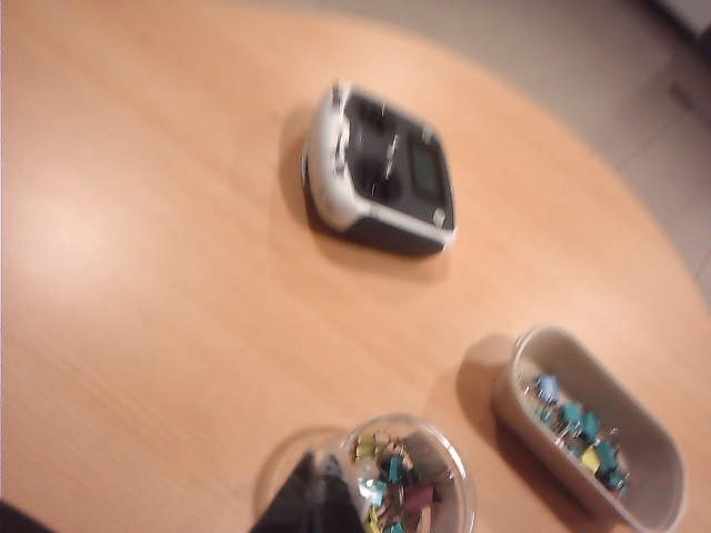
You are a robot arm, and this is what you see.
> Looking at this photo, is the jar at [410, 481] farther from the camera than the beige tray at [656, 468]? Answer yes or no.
No
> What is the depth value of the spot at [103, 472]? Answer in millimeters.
Roughly 295 mm
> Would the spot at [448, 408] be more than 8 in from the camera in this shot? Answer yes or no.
Yes
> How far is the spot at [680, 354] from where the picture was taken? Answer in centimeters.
Roughly 61.1 cm
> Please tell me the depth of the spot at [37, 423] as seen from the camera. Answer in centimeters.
Roughly 29.2 cm
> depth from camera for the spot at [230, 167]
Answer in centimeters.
Roughly 45.0 cm
